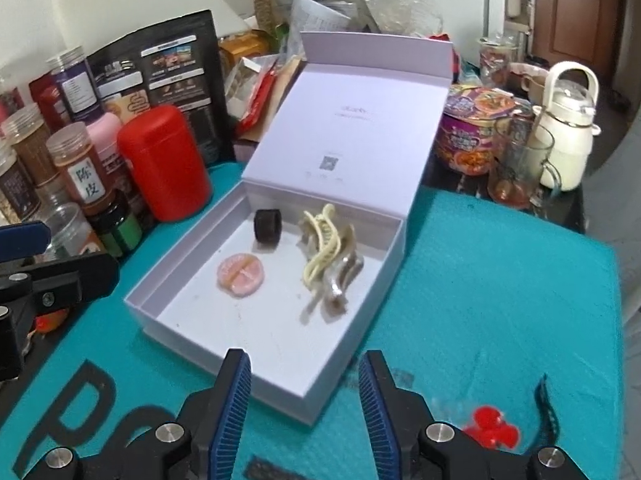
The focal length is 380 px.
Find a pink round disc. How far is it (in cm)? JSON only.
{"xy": [242, 274], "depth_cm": 42.9}
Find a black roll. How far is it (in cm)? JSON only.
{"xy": [269, 227], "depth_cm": 44.5}
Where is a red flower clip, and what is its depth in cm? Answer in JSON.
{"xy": [492, 427], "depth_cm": 25.7}
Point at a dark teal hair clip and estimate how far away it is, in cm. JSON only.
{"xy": [547, 412], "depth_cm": 26.9}
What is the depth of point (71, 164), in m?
0.399
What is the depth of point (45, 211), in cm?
43.2
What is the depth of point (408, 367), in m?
0.338
